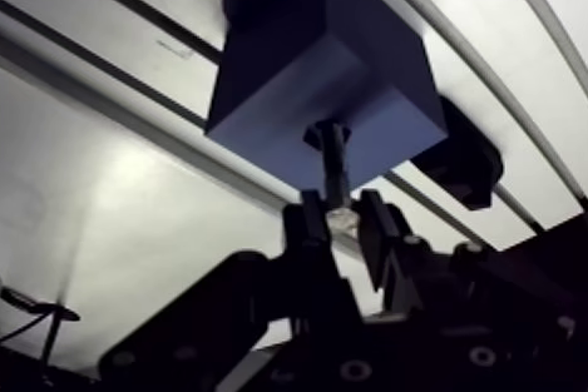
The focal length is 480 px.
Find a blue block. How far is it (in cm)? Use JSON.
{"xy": [322, 61], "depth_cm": 17.0}
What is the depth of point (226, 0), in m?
0.219
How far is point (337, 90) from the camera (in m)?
0.179
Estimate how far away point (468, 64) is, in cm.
24.9
